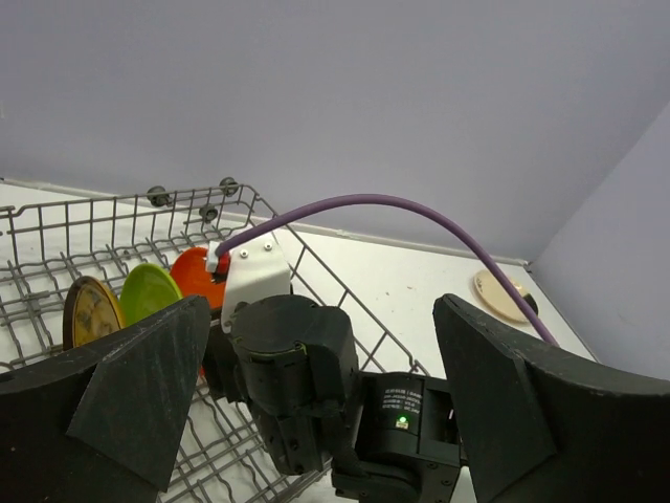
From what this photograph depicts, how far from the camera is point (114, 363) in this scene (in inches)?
3.45

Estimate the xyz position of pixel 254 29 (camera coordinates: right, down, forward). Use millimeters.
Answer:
(-119, -326, 583)

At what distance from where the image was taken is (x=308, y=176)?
76.4 centimetres

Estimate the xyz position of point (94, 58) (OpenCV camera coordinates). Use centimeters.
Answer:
(-34.0, -27.8, 56.6)

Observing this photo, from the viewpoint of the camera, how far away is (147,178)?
702 millimetres

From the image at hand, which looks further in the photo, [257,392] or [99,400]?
[257,392]

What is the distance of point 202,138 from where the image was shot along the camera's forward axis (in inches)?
26.62

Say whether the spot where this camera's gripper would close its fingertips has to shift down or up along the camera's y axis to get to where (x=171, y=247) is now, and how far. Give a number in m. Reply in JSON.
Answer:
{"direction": "up", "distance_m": 0.031}

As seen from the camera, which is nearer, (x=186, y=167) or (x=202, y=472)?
(x=202, y=472)

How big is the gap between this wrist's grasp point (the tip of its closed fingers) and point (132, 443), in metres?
0.074

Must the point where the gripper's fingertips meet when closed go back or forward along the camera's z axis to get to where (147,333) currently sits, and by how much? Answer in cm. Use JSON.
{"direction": "back", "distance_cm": 4.6}

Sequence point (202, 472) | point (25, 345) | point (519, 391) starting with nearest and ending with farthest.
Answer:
point (519, 391) → point (202, 472) → point (25, 345)

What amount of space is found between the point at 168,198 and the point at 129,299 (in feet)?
0.646

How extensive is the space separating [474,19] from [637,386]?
2.331 feet

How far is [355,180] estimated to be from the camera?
0.792m

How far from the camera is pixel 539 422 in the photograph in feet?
0.243

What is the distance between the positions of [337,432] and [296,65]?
55.3 centimetres

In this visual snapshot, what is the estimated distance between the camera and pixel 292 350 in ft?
0.742

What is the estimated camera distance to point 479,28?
0.645 metres

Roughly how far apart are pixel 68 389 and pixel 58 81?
671 millimetres

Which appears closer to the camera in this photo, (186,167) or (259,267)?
(259,267)

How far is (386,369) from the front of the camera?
61.7cm

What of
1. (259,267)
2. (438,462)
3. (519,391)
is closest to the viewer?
(519,391)

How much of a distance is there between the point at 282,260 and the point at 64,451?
247 millimetres

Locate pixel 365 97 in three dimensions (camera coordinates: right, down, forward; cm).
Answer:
(4.7, -26.7, 68.4)

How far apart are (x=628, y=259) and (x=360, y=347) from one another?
642 mm

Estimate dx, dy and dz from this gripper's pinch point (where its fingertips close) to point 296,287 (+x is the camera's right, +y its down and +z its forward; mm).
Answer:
(-63, 34, 533)
